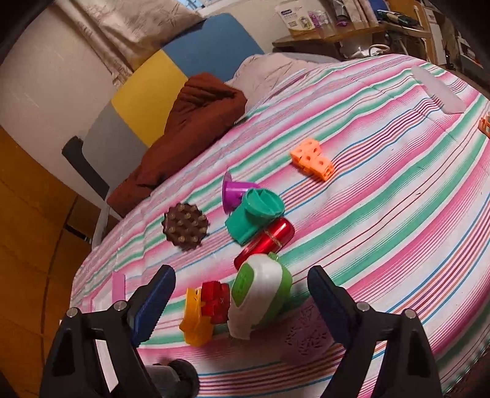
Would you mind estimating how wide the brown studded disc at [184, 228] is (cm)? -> 6.4 centimetres
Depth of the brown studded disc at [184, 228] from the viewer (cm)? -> 25.0 centimetres
